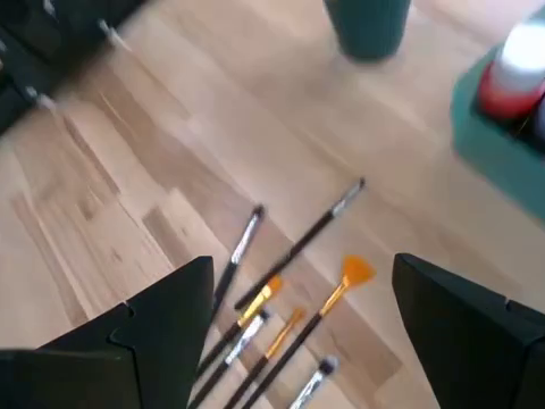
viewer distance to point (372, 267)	26.4 cm
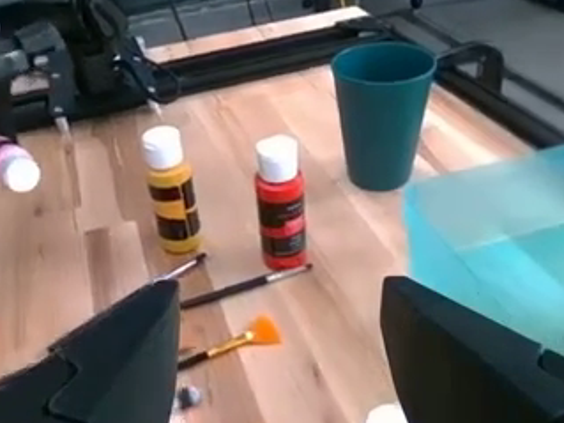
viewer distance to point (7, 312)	40.8 cm
